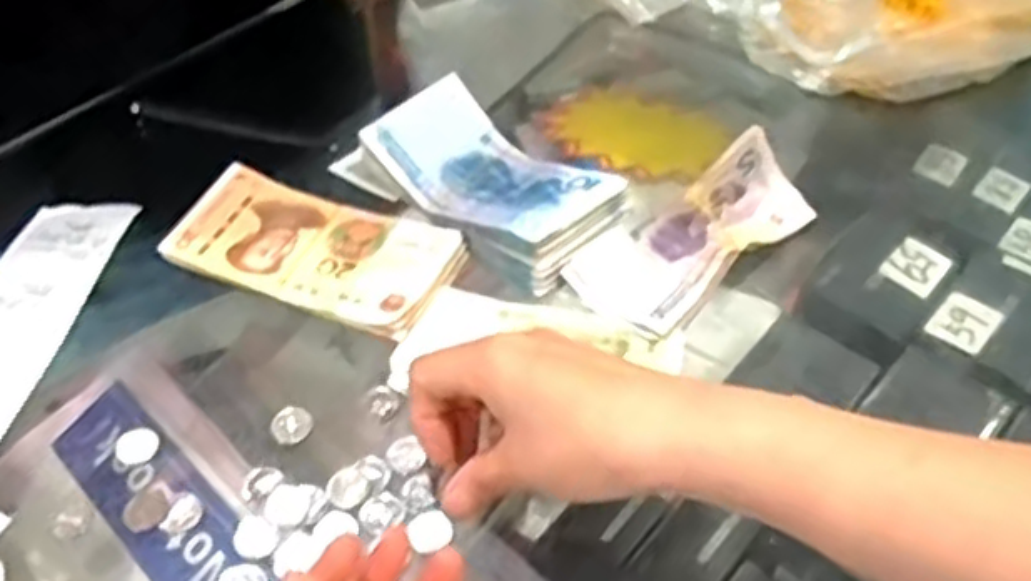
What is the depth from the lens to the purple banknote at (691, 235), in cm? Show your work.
Edge pixels: (584, 306), (780, 165)
Real span across the view ≈ 12.4 cm
Span in pixels = √((780 − 584)² + (306 − 165)²) = 241 px
Focal length ≈ 990 px
Depth = focal length × real span ÷ span in pixels = 990 × 12.4 ÷ 241 = 50.9 cm
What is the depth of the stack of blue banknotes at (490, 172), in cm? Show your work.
Edge pixels: (365, 126), (557, 287)
Real span across the view ≈ 13.5 cm
Span in pixels = √((557 − 365)² + (287 − 126)²) = 251 px
Depth = focal length × real span ÷ span in pixels = 990 × 13.5 ÷ 251 = 53.2 cm
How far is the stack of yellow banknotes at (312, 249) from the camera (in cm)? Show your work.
Edge pixels: (189, 209), (440, 287)
Real span across the view ≈ 13.8 cm
Span in pixels = √((440 − 189)² + (287 − 209)²) = 263 px
Depth = focal length × real span ÷ span in pixels = 990 × 13.8 ÷ 263 = 51.9 cm
